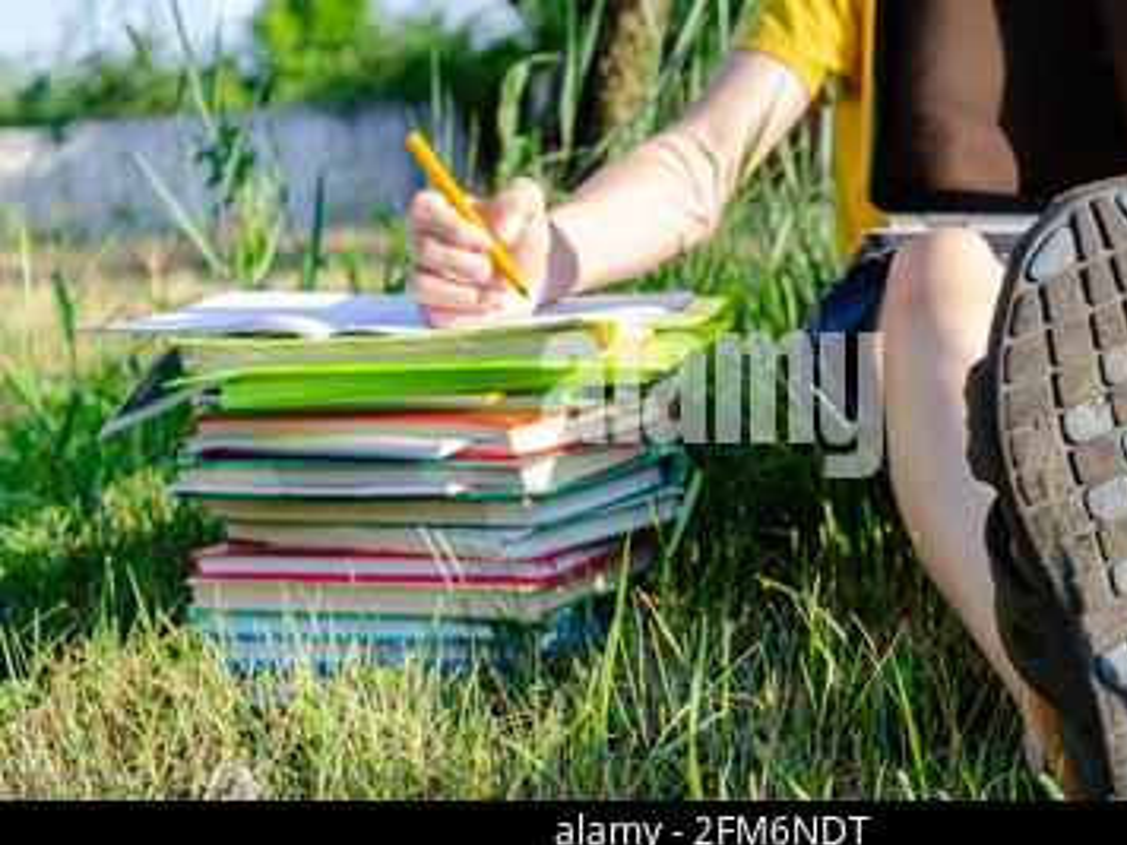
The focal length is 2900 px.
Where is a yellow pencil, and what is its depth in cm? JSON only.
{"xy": [463, 207], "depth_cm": 145.4}
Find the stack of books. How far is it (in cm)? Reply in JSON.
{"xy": [422, 469], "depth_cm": 146.1}
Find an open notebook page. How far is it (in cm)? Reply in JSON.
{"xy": [365, 311], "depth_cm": 152.5}
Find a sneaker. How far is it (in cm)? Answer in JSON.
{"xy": [1125, 488], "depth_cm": 121.8}
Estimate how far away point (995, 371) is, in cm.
119.8
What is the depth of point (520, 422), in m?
1.441
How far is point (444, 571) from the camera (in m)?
1.464
